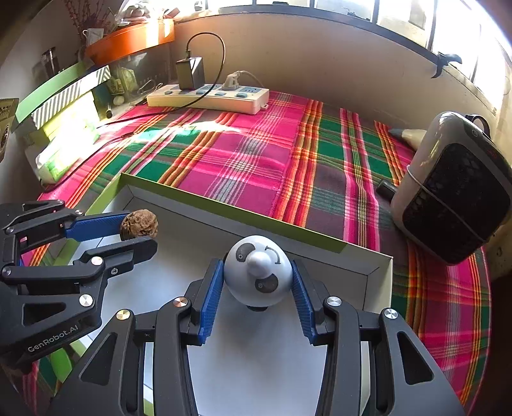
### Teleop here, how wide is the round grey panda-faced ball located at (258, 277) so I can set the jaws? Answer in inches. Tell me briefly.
Roughly 1.7 inches.

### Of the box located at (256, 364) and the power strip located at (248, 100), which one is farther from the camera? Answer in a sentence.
The power strip lies farther out.

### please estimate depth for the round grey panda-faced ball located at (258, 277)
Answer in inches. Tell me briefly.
About 4.1 inches from the camera.

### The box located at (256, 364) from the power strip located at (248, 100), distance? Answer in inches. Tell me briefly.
Approximately 12.9 inches.

